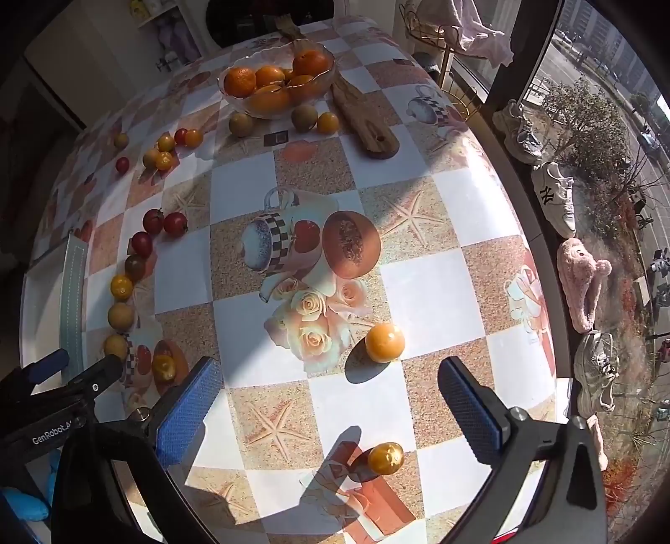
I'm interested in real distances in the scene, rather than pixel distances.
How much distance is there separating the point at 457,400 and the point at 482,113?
41.66 inches

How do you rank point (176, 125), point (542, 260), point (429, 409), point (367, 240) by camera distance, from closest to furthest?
point (429, 409) < point (367, 240) < point (176, 125) < point (542, 260)

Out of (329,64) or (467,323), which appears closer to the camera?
(467,323)

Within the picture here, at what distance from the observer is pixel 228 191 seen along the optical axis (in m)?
0.207

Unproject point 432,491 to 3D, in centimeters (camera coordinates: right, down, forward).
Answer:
(7.6, 15.1, 13.1)

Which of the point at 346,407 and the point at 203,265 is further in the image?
the point at 203,265

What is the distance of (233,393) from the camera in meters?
0.166

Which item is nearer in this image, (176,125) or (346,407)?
(346,407)

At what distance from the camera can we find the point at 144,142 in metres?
0.252

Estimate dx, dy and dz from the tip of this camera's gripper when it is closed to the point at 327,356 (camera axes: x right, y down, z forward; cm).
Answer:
(-0.2, 1.1, 3.7)

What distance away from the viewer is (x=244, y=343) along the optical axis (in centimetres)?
17.4

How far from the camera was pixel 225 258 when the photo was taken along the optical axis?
0.191 meters

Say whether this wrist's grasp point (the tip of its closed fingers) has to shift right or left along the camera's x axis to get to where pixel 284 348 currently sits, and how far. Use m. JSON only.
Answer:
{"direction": "left", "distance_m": 0.031}

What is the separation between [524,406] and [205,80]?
1.826 feet

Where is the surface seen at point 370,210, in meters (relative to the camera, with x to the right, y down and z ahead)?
(0.032, -0.058, 0.189)

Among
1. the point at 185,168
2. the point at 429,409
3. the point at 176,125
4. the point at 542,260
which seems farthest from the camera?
the point at 542,260

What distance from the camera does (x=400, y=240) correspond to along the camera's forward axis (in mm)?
180

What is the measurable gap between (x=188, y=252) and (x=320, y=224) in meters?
0.115

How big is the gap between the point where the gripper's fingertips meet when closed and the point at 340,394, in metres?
0.047

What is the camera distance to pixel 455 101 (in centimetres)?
74.4

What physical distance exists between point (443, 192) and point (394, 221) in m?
0.051

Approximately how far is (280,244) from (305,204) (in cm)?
3.8

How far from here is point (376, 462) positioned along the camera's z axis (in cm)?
13.0

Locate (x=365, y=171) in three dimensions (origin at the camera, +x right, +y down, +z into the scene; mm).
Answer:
(31, -95, 199)

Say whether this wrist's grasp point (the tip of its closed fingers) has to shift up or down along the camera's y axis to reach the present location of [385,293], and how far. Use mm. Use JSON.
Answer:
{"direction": "up", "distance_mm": 31}

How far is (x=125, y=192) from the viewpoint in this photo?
0.756ft
